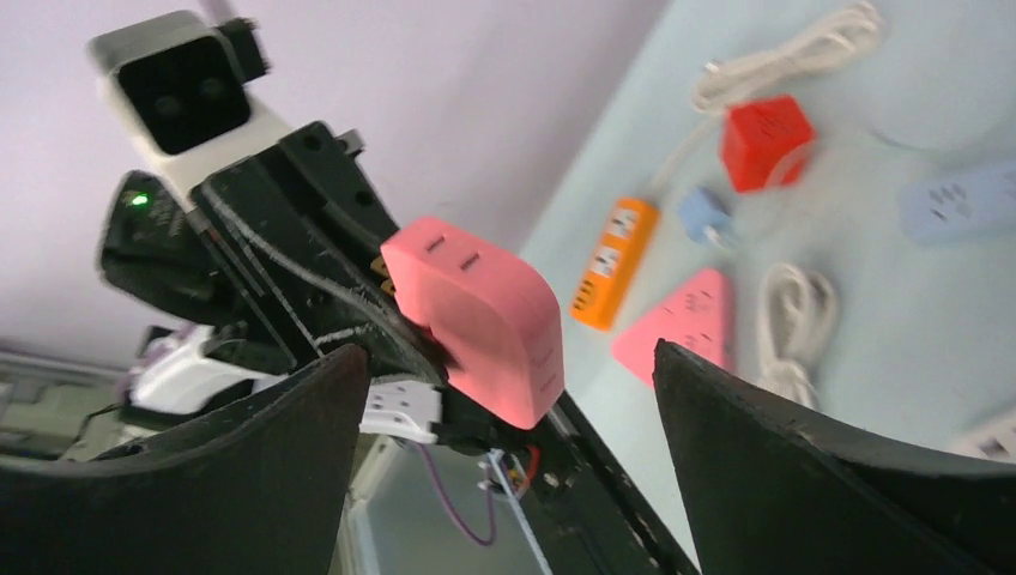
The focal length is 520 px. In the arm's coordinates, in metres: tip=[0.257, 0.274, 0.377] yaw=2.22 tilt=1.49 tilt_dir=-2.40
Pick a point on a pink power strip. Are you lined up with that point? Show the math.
Pink power strip: pixel (475, 294)
Where the gripper would land if lowered straight down: (510, 348)
Error right in the image ≈ 0.011 m (measured parallel to the ground, though from here the point appears left of the landing spot)
Error up in the image ≈ 0.005 m
Image right, in the arm's axes = (cos(yaw), sin(yaw)) = (cos(2.22), sin(2.22)) = (-0.605, 0.797)
Image up, in the arm's axes = (-sin(yaw), cos(yaw)) = (-0.797, -0.605)
Move = error right · image right + error up · image up = 0.011 · (-0.605, 0.797) + 0.005 · (-0.797, -0.605) = (-0.011, 0.006) m
Goal = tip + move = (0.257, 0.274) + (-0.011, 0.006) = (0.246, 0.280) m
Distance to move = √((-0.011)² + 0.006²) = 0.013 m
Lined up (within 0.02 m)? 0.013 < 0.02, so yes
